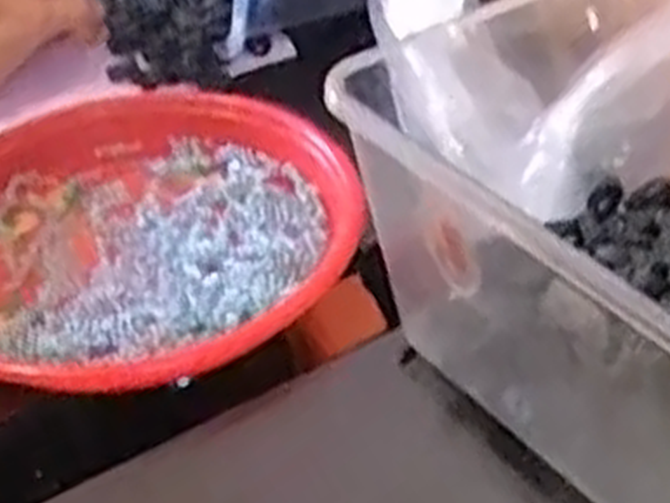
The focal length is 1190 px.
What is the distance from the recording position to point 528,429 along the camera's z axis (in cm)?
49.5

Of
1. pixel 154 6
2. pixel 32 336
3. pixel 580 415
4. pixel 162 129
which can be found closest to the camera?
pixel 580 415

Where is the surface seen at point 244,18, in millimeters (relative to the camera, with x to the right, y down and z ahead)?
(-59, -153, 790)

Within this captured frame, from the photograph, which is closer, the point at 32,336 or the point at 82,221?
the point at 32,336

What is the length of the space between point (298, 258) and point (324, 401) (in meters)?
0.10

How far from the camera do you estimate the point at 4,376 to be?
0.55 meters

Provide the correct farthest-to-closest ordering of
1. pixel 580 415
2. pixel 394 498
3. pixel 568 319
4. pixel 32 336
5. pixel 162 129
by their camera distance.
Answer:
pixel 162 129, pixel 32 336, pixel 394 498, pixel 580 415, pixel 568 319

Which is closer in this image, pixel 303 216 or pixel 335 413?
pixel 335 413

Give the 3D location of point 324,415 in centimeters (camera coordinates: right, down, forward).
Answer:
(-0.5, 7.5, 54.5)

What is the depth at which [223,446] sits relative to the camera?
0.53 meters

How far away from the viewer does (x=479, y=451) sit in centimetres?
54.8

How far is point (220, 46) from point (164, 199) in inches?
6.16

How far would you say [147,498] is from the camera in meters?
0.51

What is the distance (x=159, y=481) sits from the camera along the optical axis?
0.51 meters

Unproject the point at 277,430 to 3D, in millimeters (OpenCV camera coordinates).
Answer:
(-26, 82, 540)

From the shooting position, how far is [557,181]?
0.61 m

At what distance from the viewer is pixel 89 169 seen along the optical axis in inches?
28.72

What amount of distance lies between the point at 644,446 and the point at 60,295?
12.57 inches

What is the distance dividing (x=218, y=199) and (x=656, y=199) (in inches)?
9.43

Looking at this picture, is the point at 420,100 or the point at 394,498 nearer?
the point at 394,498

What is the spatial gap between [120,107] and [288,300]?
218mm

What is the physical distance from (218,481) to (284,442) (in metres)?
0.04

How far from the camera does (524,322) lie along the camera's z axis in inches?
20.38
